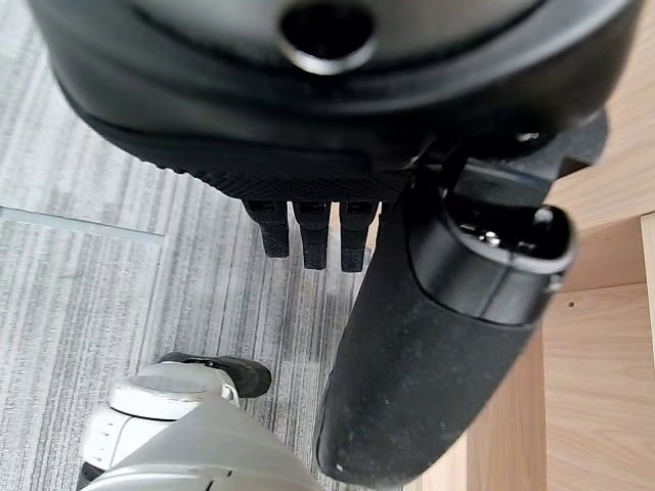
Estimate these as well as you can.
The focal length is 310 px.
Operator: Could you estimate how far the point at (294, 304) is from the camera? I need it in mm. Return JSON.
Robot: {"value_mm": 615}
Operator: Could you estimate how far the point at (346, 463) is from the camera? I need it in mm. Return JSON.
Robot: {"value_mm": 78}
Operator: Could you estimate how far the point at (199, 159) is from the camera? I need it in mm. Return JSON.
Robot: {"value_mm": 57}
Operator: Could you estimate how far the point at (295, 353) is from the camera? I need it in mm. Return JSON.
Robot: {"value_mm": 601}
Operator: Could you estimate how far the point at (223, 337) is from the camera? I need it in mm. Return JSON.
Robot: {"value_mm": 560}
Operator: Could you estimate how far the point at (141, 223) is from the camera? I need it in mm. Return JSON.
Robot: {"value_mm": 541}
